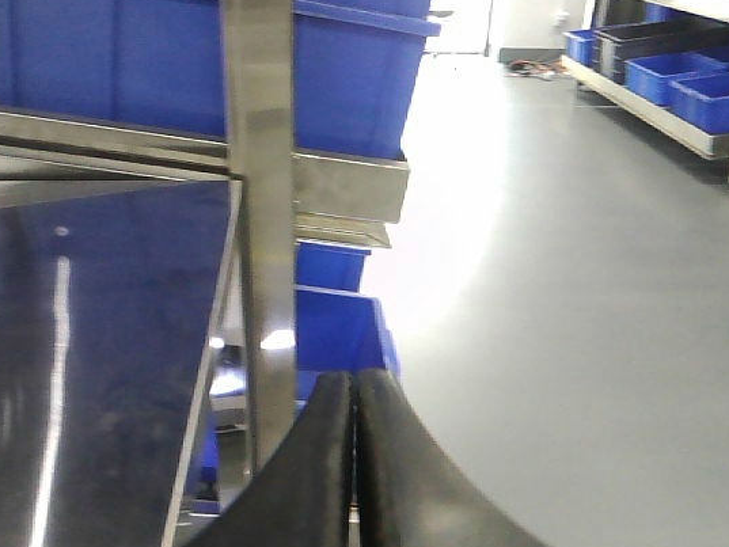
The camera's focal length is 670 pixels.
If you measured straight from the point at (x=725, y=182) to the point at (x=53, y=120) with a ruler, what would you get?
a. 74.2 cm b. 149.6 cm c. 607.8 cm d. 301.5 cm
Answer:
d. 301.5 cm
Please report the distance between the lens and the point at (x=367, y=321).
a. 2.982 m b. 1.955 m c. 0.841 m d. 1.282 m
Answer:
d. 1.282 m
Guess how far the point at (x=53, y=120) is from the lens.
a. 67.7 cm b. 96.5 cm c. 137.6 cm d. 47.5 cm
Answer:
a. 67.7 cm
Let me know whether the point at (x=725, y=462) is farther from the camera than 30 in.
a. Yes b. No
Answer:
a. Yes
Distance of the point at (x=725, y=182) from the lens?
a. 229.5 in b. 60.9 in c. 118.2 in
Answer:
c. 118.2 in
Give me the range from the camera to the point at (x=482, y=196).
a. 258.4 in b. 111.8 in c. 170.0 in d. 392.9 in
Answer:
b. 111.8 in
